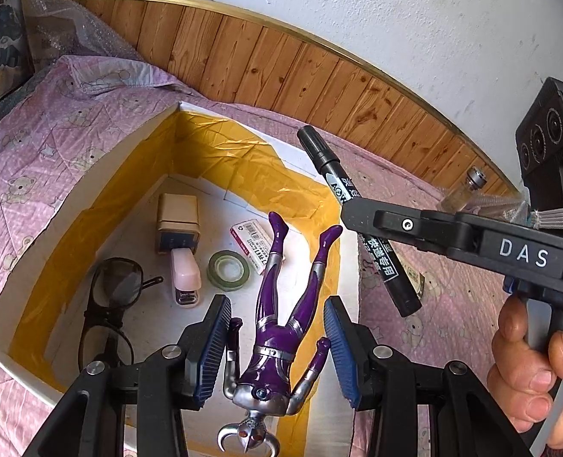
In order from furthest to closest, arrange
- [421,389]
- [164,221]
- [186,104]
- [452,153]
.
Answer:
[452,153]
[186,104]
[164,221]
[421,389]

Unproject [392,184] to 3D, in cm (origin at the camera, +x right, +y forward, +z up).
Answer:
(29.8, 65.7, 11.8)

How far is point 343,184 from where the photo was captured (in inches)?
5.94

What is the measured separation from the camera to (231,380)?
10.0 centimetres

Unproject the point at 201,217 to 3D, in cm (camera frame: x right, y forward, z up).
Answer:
(-10.3, 32.9, 1.4)

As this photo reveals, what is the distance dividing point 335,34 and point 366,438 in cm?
71.1

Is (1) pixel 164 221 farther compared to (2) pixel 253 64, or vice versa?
(2) pixel 253 64

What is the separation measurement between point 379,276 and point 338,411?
0.967 ft

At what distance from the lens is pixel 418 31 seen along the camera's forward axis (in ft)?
1.390

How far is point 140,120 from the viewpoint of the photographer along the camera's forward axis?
404mm

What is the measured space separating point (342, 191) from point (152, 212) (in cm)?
24.5

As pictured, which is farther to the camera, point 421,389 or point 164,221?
point 164,221

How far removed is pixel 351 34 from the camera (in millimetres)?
456

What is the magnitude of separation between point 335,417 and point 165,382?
0.127 meters

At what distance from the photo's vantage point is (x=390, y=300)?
377 millimetres

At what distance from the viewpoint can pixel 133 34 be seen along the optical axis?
0.412m

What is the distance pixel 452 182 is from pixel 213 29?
2.754ft

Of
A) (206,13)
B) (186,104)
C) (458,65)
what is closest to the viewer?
(186,104)

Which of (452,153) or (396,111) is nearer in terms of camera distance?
(396,111)

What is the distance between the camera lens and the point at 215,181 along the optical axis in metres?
0.343

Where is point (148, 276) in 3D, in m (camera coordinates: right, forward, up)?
(-0.140, 0.248, -0.049)

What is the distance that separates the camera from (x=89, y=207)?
0.178 m

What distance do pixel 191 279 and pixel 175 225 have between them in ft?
0.197
